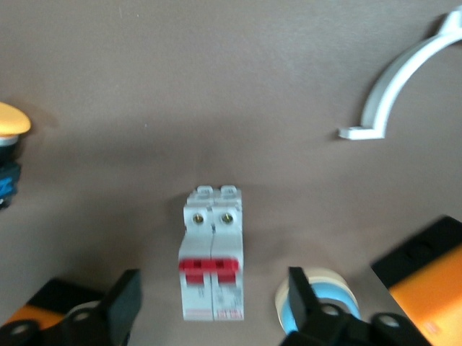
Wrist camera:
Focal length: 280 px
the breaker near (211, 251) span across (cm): 3.5
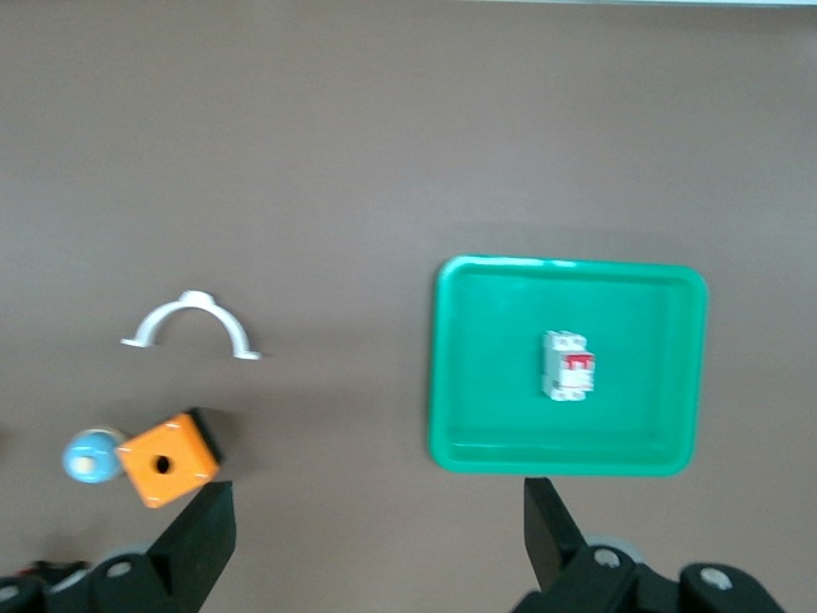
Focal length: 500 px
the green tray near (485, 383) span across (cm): 33.9
